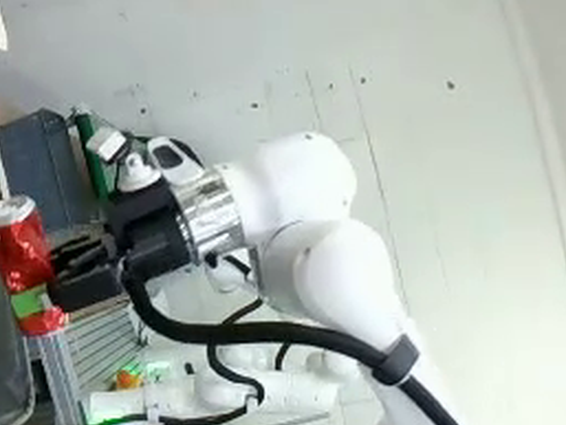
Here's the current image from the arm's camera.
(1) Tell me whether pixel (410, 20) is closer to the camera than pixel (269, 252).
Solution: No.
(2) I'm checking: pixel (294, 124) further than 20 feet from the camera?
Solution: No.
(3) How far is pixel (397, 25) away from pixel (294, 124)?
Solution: 2.3 feet.
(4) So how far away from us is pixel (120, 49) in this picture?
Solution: 12.5 feet.
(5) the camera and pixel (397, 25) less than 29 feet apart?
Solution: Yes.
